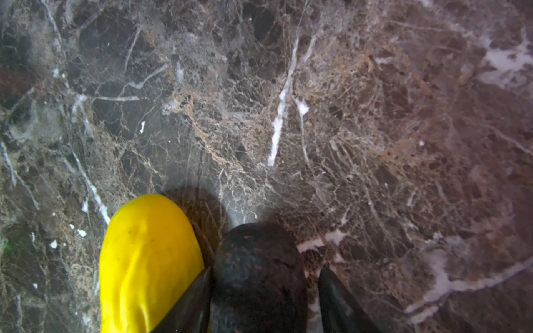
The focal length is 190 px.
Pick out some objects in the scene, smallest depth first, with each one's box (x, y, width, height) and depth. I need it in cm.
black oval object: [210, 223, 97, 110]; 7.9 cm
yellow oval object: [99, 194, 105, 139]; 9.2 cm

